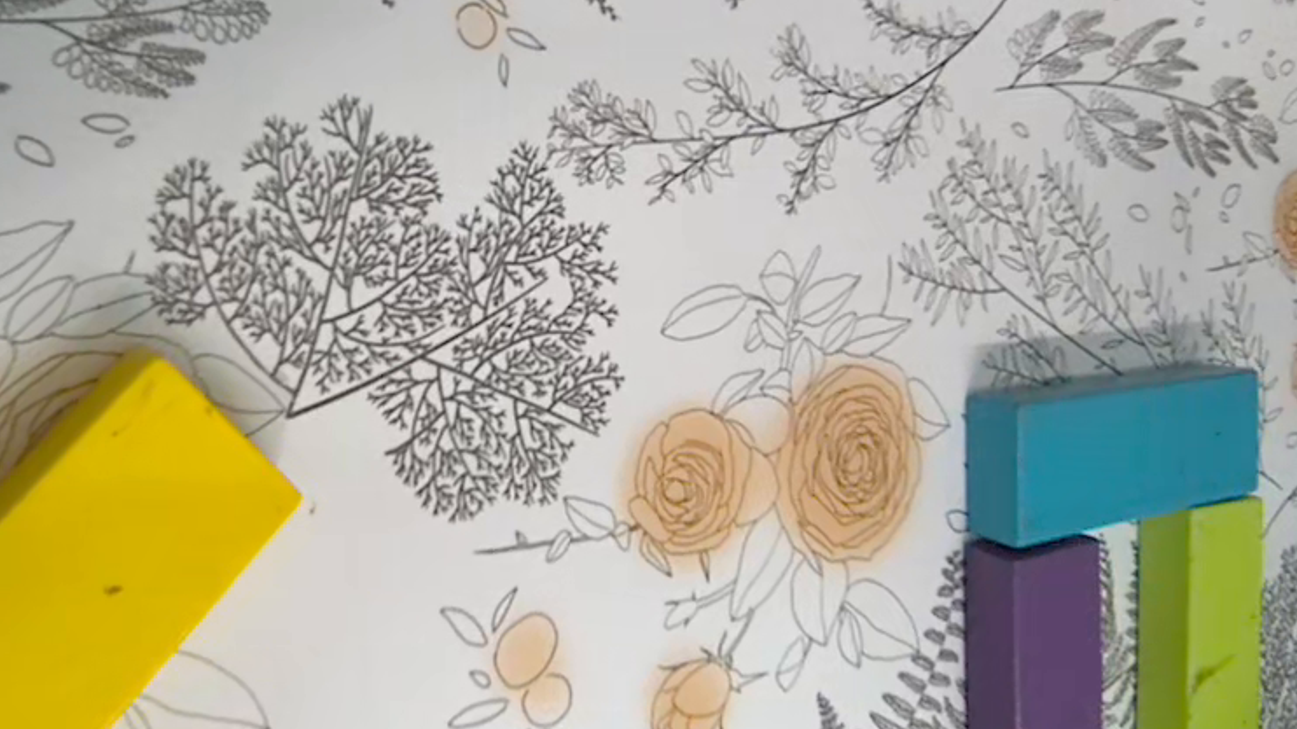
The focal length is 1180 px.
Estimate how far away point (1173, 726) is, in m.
0.286
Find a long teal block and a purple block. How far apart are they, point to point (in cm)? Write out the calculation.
Long teal block: pixel (1100, 451), depth ≈ 26.5 cm
Purple block: pixel (1030, 591), depth ≈ 25.3 cm
Gap in the image plane ≈ 3.3 cm
Depth gap = 26.5 - 25.3 = 1.2 cm
Distance = sqrt(gap in the image plane^2 + depth gap^2) = sqrt(3.3^2 + 1.2^2) = 3.5 cm
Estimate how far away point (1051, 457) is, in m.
0.256
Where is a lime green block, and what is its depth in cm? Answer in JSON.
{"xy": [1205, 555], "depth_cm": 28.6}
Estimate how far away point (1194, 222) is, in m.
0.306
